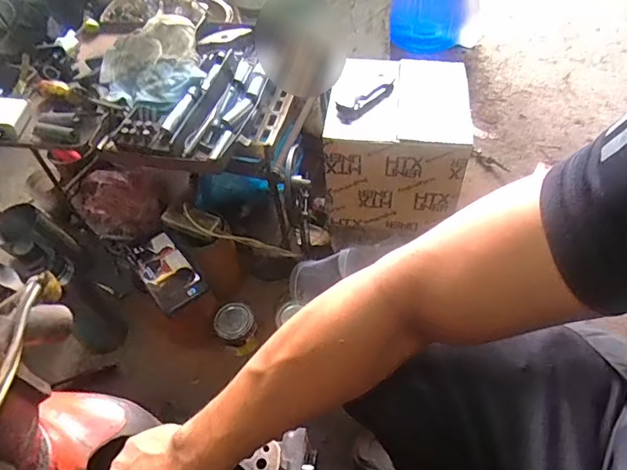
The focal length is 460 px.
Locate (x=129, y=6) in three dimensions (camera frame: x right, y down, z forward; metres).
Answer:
(-0.395, -0.495, 1.066)

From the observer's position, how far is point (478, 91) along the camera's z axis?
1.316m

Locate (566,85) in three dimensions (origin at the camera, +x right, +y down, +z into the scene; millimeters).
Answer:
(719, -425, 1287)

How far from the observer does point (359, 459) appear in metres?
0.689

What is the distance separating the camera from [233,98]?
750mm

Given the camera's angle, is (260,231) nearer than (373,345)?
No

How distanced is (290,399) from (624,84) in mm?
1381

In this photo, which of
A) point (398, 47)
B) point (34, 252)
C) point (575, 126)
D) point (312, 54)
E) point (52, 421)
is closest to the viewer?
point (52, 421)

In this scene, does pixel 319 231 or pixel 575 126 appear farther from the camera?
pixel 575 126

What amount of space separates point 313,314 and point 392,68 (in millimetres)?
553

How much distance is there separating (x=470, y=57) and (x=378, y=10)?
50.6 centimetres

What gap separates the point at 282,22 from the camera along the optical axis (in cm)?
87.2

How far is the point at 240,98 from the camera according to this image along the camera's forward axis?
0.746 meters

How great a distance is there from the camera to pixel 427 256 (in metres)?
0.304

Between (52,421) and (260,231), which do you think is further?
(260,231)

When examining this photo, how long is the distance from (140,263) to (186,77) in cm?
29.6

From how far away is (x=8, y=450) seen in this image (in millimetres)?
289

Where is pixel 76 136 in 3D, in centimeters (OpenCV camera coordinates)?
(-34.7, -14.5, 72.3)

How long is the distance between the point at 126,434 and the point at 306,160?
883 mm

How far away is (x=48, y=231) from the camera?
927mm

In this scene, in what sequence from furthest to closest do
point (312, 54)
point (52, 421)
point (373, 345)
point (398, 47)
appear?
point (398, 47) > point (312, 54) > point (52, 421) > point (373, 345)

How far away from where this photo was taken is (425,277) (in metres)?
0.304

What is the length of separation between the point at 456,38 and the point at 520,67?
23.9cm
